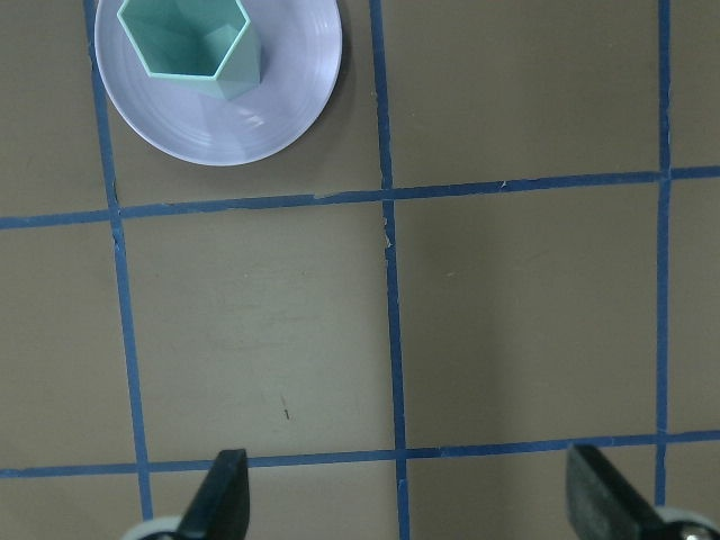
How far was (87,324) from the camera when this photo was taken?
1.560ft

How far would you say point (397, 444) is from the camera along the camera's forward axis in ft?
1.593

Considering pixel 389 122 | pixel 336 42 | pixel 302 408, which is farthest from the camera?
pixel 302 408

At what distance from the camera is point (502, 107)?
447 millimetres

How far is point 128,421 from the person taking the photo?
486 millimetres

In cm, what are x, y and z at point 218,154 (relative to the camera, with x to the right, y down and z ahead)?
(-12.1, -9.8, 43.6)

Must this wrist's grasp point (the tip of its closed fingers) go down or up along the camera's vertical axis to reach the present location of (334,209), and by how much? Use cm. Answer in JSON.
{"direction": "up", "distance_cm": 11.2}

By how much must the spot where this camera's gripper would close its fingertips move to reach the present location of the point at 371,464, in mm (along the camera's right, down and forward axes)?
(-4, 122, 328)

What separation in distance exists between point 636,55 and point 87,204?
492 mm

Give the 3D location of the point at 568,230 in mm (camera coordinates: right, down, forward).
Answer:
(181, -37, 458)

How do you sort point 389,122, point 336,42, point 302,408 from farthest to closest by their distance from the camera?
point 302,408 → point 389,122 → point 336,42

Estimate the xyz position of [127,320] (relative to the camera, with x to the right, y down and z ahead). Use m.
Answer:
(-0.214, 0.044, 0.475)

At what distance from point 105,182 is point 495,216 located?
0.345 m

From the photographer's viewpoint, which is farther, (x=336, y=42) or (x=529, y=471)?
(x=529, y=471)

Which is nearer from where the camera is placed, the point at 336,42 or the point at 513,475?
the point at 336,42

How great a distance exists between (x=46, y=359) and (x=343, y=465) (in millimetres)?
292

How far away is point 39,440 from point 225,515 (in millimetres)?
466

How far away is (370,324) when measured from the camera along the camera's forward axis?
1.548 feet

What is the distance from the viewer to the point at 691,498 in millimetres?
488

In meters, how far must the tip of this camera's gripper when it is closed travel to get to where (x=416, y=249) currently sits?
0.314

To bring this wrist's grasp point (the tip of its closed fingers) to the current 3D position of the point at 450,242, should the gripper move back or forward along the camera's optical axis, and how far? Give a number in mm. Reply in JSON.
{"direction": "forward", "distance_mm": 301}

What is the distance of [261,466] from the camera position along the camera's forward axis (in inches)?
19.29

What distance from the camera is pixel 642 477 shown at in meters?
0.486

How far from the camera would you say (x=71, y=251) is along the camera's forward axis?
0.467m

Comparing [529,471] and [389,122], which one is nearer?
[389,122]

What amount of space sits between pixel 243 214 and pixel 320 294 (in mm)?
98

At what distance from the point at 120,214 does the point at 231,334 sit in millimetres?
145
